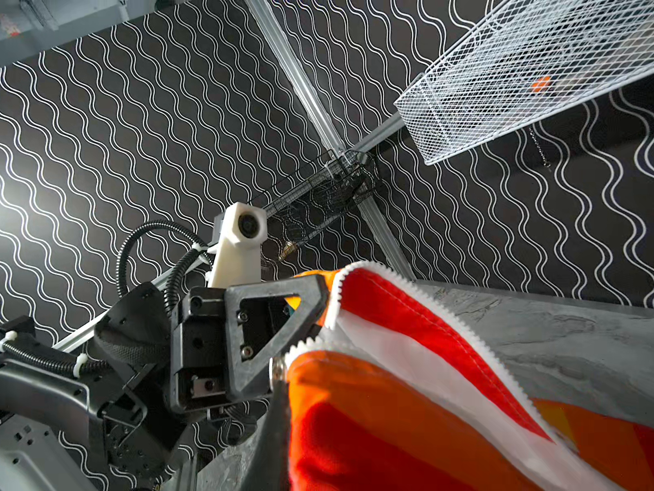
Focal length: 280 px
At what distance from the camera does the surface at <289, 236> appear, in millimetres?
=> About 760 millimetres.
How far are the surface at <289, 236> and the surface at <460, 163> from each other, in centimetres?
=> About 43 centimetres, straight-line.
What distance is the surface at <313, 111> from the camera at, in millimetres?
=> Around 782 millimetres.
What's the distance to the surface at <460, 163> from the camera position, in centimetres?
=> Close to 57 centimetres.
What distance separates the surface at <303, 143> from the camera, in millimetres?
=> The camera is 787 millimetres from the surface at <303, 143>.
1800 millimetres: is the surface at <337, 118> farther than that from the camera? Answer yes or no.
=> no
